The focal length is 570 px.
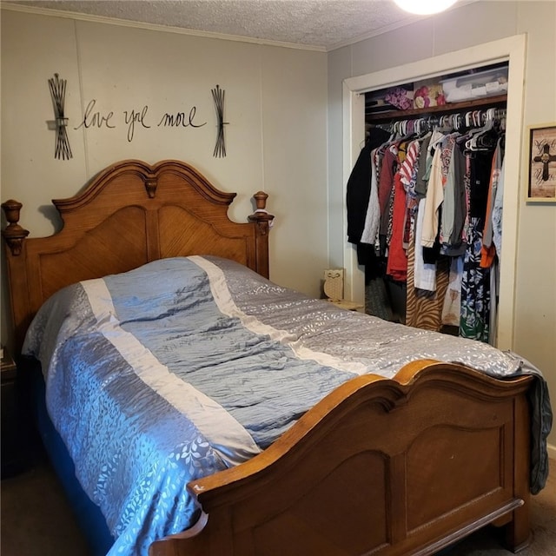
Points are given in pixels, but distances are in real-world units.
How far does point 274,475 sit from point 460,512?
33.2 inches

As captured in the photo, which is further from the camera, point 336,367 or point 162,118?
point 162,118

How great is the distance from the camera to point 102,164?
308 centimetres

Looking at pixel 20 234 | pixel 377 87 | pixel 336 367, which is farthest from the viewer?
pixel 377 87

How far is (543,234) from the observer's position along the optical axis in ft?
8.66

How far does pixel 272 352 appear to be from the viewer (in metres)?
2.23

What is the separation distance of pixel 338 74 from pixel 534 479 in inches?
104

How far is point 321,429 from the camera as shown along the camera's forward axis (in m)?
1.49

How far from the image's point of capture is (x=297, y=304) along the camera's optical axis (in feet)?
9.54

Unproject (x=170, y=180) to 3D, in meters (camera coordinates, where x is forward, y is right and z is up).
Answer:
(3.22, -0.61, 0.55)

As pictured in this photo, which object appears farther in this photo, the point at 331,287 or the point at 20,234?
the point at 331,287

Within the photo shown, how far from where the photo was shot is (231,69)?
3396 millimetres

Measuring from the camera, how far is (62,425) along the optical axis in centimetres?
219

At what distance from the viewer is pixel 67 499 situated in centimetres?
243

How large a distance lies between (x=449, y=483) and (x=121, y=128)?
239 centimetres

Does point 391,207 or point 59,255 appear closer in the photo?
point 59,255

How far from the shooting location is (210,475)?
1.38 metres

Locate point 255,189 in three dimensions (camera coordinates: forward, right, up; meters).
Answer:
(3.59, -0.14, 0.55)

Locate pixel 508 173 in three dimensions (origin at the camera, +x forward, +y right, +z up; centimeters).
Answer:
(272, 110, 50)

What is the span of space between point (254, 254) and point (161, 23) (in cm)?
140

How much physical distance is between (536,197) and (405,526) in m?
1.63

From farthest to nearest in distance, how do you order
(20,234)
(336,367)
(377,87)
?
(377,87) → (20,234) → (336,367)

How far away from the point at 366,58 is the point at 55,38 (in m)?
1.77
